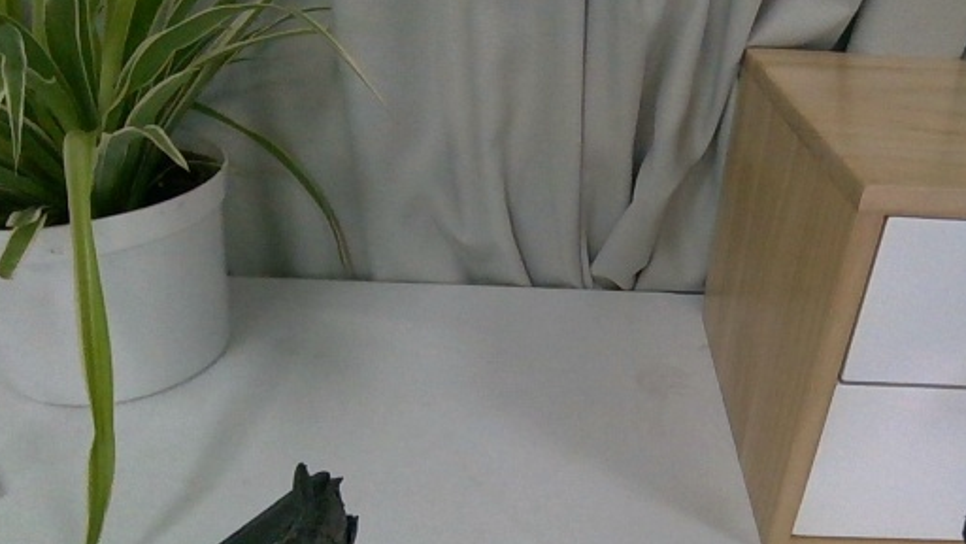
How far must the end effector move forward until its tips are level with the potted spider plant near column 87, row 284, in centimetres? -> Looks like 25.1 centimetres.
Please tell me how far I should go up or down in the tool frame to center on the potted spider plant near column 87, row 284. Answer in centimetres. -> It's 8.0 centimetres down in the gripper's frame.
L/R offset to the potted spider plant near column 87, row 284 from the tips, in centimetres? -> It's 24.6 centimetres left.
